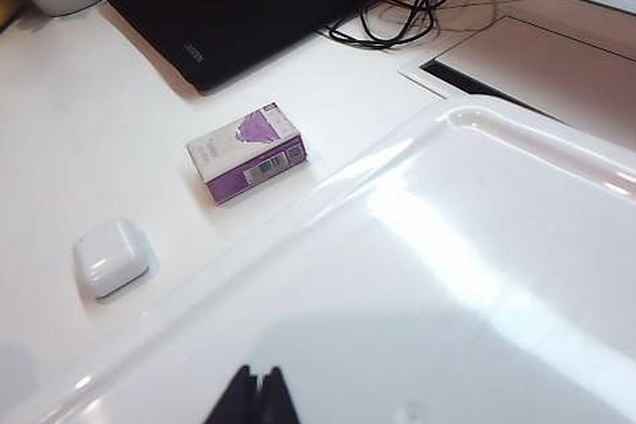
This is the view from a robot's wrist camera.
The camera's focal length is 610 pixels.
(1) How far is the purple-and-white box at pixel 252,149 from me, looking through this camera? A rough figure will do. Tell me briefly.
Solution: Estimated at 17 inches.
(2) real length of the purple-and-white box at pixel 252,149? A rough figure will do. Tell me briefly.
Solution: Probably 3 inches.
